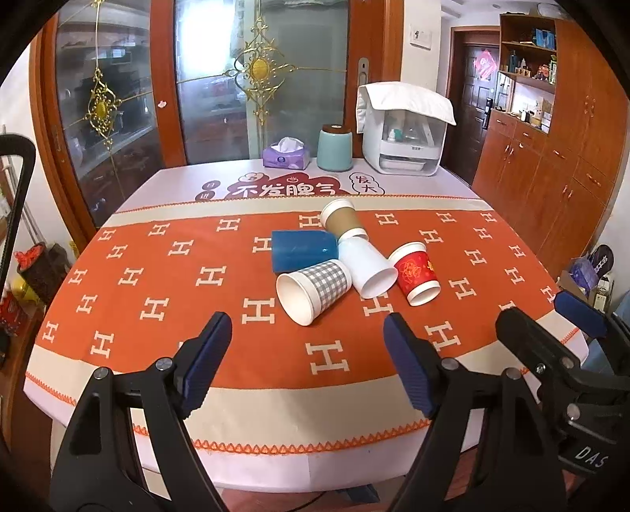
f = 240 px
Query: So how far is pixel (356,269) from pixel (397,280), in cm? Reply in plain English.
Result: Taking depth into account, pixel (356,269) and pixel (397,280) are 7.5 centimeters apart.
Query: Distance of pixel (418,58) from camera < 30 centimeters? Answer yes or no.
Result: No
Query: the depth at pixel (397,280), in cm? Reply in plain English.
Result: Pixel (397,280) has a depth from the camera of 35.6 centimeters.
